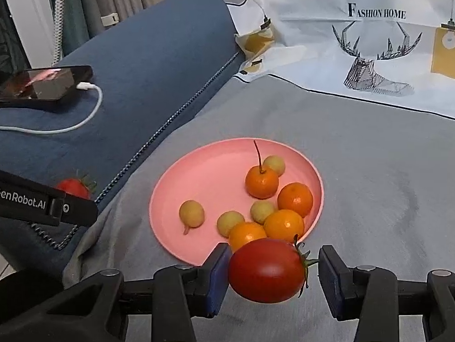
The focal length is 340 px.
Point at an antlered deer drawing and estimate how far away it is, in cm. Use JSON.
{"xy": [361, 77], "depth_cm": 58.0}
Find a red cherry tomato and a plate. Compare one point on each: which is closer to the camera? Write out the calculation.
Red cherry tomato: at (268, 270), depth ≈ 12.6 cm
Plate: at (209, 176), depth ≈ 42.3 cm
Comparison: 12.6 < 42.3
Closer to the camera: red cherry tomato
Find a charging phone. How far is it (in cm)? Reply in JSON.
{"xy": [37, 87], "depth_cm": 33.0}
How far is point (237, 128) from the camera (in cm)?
49.2
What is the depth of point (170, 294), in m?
0.080
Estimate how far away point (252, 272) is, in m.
0.126
